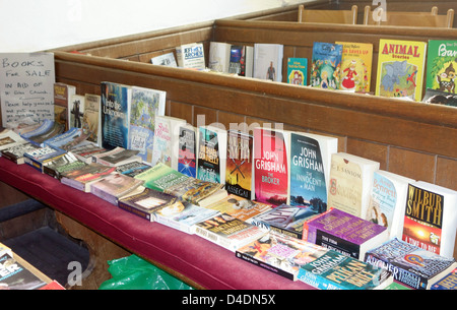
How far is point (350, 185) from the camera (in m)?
1.764
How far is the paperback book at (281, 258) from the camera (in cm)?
160.5
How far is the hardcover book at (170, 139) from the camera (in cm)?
241.0
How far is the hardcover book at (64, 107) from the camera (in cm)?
303.3
